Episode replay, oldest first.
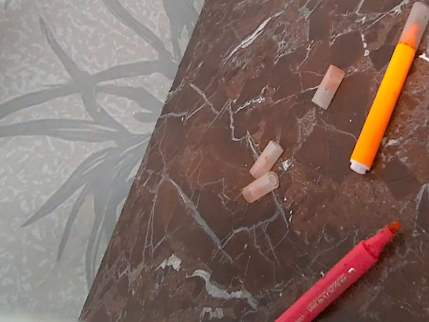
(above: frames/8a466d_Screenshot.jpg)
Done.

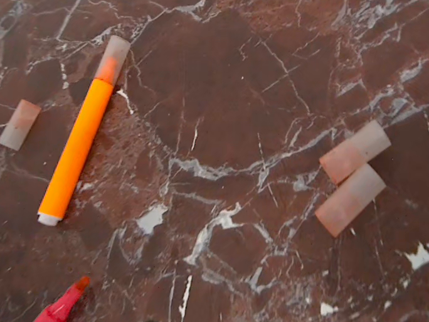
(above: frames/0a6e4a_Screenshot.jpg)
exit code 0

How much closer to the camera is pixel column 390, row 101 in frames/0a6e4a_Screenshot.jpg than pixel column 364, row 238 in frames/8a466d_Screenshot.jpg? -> 0.072 m
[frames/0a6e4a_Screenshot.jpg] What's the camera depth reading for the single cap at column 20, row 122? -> 0.357 m
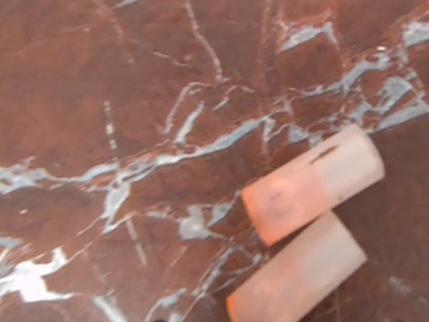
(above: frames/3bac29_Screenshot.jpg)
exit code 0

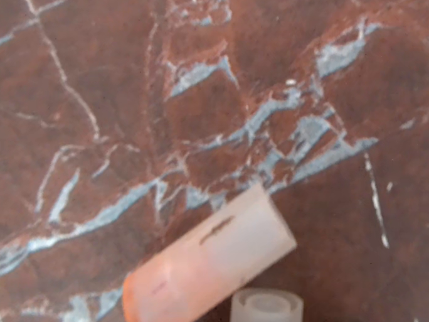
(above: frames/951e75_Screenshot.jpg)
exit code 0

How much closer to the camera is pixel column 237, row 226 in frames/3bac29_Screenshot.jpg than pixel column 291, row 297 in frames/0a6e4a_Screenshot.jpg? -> 0.096 m
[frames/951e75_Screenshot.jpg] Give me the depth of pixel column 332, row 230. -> 0.100 m
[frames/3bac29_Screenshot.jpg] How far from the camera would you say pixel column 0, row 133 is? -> 0.131 m
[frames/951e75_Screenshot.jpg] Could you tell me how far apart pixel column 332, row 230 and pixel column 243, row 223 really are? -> 0.024 m
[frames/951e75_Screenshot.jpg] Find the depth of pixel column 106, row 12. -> 0.105 m
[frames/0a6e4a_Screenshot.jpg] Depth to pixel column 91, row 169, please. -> 0.316 m
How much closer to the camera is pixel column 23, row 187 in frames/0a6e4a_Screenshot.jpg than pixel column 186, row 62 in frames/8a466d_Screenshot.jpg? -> 0.386 m
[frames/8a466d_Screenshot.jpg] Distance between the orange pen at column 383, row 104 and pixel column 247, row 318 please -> 0.196 m
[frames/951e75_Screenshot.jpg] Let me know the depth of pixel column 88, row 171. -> 0.108 m
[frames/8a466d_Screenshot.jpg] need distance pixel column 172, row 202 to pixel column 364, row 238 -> 0.314 m
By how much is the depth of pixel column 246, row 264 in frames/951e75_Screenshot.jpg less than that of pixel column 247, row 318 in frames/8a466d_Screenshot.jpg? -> 0.275 m
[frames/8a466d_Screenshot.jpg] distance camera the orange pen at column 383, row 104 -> 0.302 m
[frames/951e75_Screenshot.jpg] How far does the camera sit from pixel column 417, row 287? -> 0.098 m
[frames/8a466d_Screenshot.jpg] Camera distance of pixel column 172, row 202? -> 0.566 m
